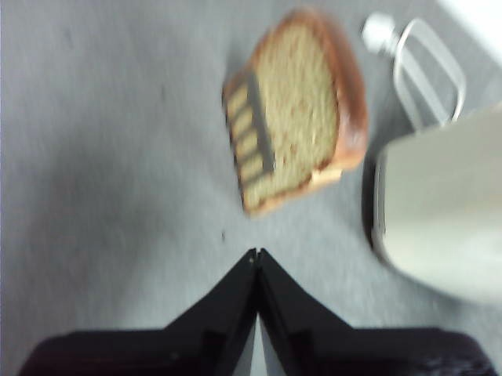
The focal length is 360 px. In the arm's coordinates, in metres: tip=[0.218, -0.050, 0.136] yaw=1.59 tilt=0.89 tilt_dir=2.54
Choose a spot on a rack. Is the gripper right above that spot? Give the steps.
Rack: pixel (261, 124)
Going straight down, the gripper lands at: (140, 283)
Offset right in the image ≈ 0.061 m
Offset up in the image ≈ 0.113 m
Image right, in the arm's axes = (cos(yaw), sin(yaw)) = (cos(1.59), sin(1.59)) = (-0.019, 1.000)
Image up, in the arm's axes = (-sin(yaw), cos(yaw)) = (-1.000, -0.019)
Move = offset right * image right + offset up * image up = 0.061 * (-0.019, 1.000) + 0.113 * (-1.000, -0.019) = (-0.114, 0.059) m
Target = tip + move = (0.218, -0.050) + (-0.114, 0.059) = (0.104, 0.009) m
Length of the move = sqrt((-0.114)^2 + 0.059^2) = 0.128 m
Lined up (within 0.02 m)? 0.128 >= 0.02, so no
